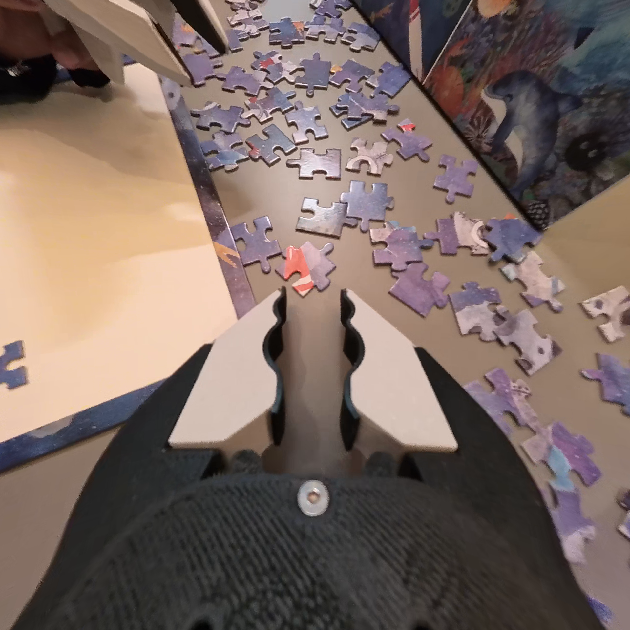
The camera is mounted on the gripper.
The point at x=198, y=111 and the point at x=620, y=60: which one is nearer to the camera? -> The point at x=620, y=60
Please tell me the depth of the point at x=182, y=571 as seen from the camera. [millimetres] -> Around 41mm
Distance of the point at x=228, y=206 from camera < 110mm? -> No
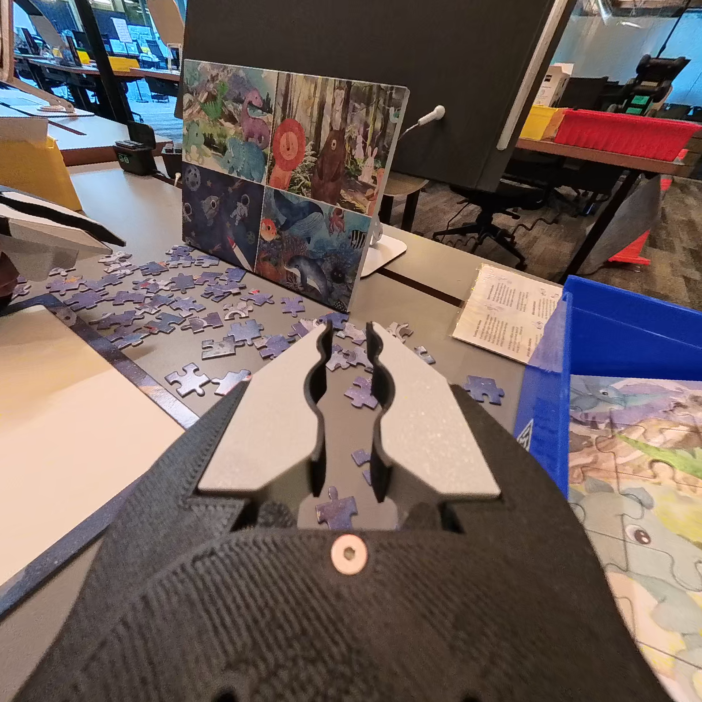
The point at x=627, y=224 and the point at x=542, y=214: which one is nearer to the camera? -> The point at x=627, y=224
Please tell me the depth of the point at x=623, y=480 as seen from the camera. [millimetres] -> Around 193mm
Distance of the point at x=595, y=31 from camera < 2000mm? -> No
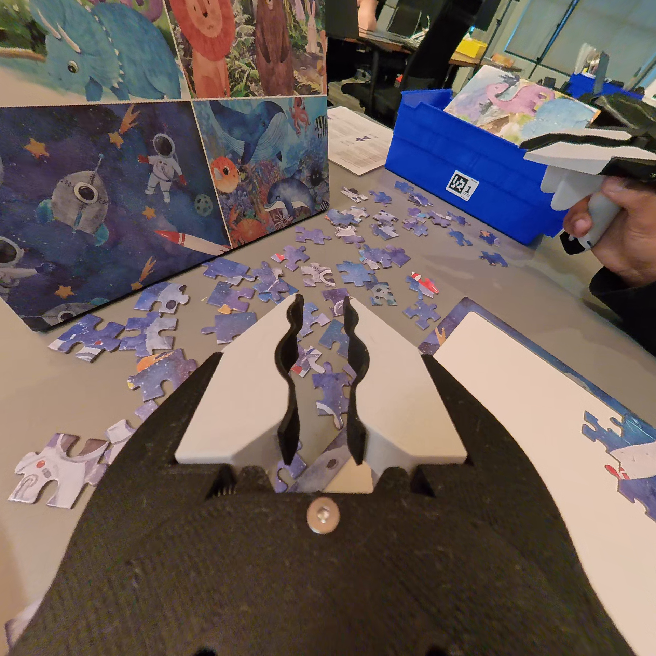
The point at x=144, y=171 and the point at x=50, y=502: which one is nearer to the camera? -> The point at x=50, y=502
Please tell me the depth of the point at x=141, y=72 as seen from the camera. [millimetres] -> Around 167mm
Distance of the point at x=100, y=21 from camera < 300mm? -> Yes
